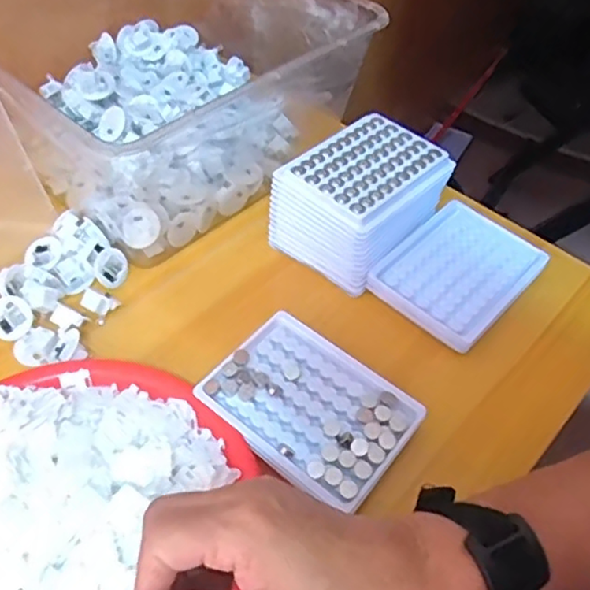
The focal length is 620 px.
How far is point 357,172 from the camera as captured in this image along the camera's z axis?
50.0cm

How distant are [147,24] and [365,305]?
391 mm

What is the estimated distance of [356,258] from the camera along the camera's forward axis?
49.3 cm

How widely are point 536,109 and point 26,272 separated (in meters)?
1.315

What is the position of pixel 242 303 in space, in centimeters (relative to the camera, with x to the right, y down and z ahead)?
(-4.5, 0.7, 52.1)

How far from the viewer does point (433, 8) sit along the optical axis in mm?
1225

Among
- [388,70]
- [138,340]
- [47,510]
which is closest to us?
[47,510]

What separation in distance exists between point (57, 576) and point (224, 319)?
23.1cm

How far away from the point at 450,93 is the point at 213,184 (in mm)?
1034

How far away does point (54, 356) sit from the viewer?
1.475 feet

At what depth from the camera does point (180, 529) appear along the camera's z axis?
262 mm

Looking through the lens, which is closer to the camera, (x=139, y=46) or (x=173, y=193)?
(x=173, y=193)

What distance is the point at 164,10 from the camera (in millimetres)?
673

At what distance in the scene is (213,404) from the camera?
41.8 cm

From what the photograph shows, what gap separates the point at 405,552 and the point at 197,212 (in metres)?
0.334

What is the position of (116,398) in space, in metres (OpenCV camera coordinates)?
(-0.120, 0.070, 0.417)

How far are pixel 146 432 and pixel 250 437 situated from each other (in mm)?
68

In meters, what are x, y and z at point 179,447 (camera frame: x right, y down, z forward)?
(-0.073, 0.097, 0.394)

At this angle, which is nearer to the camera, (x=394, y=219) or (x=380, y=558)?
(x=380, y=558)

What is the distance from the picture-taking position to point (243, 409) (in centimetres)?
42.0

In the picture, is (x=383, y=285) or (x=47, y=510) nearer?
(x=47, y=510)

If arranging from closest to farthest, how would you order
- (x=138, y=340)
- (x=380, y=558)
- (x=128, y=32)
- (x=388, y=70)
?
(x=380, y=558)
(x=138, y=340)
(x=128, y=32)
(x=388, y=70)

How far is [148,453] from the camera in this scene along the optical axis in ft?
1.279
